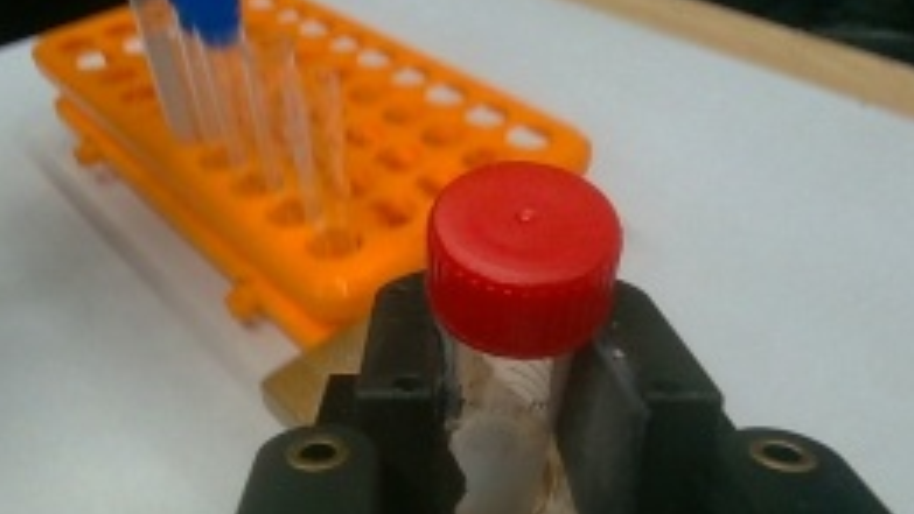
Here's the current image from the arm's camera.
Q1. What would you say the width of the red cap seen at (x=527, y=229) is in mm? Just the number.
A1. 20

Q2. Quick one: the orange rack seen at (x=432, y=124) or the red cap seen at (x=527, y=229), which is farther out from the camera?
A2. orange rack

